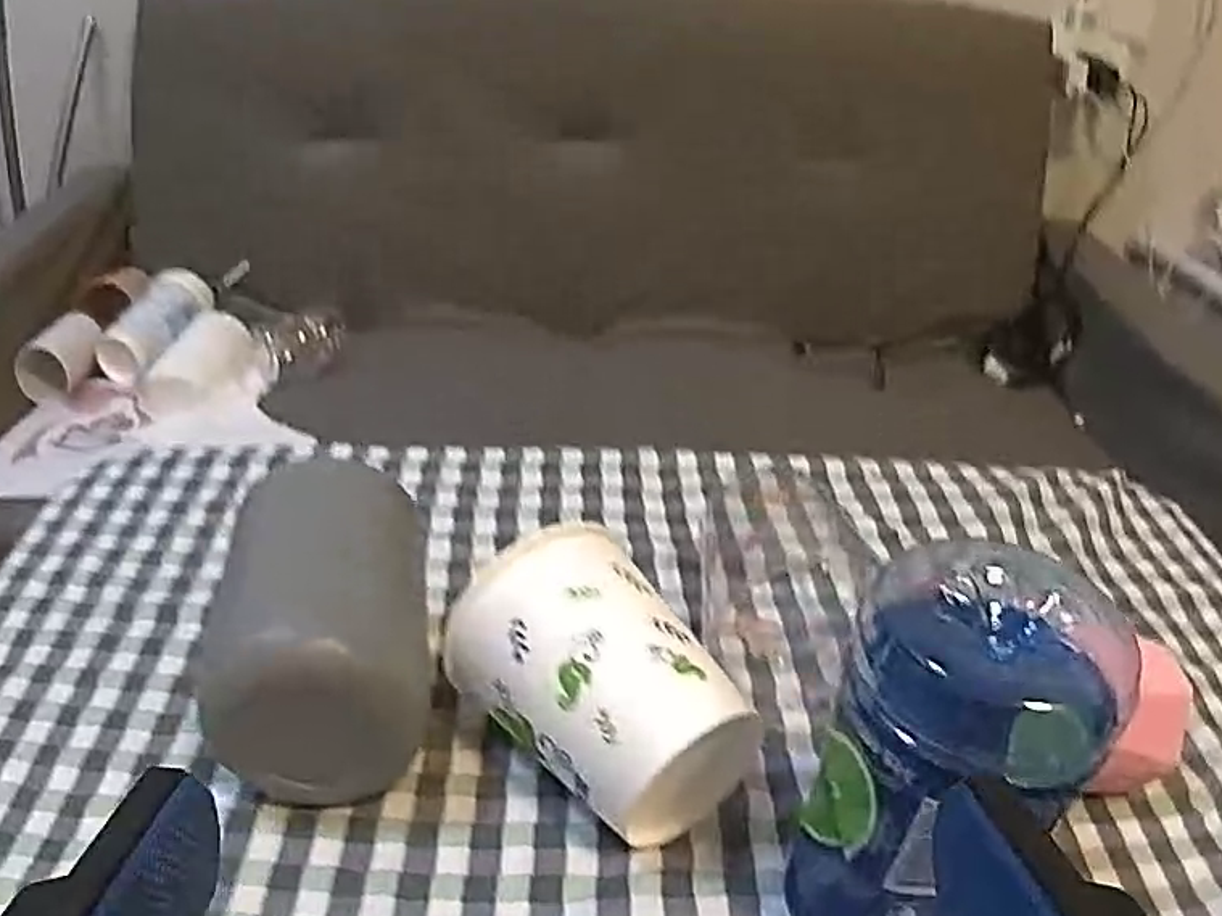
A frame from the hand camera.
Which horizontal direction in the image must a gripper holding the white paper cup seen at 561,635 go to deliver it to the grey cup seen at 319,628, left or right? left
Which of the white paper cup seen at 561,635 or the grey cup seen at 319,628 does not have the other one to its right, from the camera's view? the white paper cup
